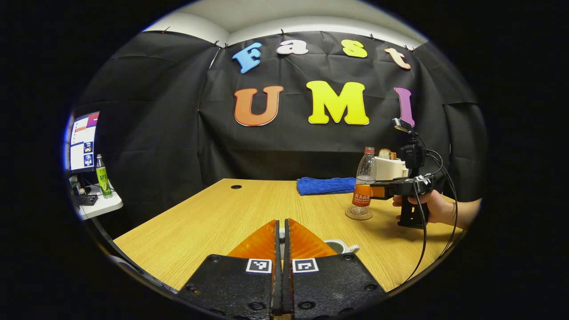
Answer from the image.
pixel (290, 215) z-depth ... 14.4 in.
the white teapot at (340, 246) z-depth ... 6.0 in.
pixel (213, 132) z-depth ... 30.2 in.
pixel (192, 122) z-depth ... 27.7 in.
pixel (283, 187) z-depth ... 24.2 in.
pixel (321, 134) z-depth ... 27.2 in.
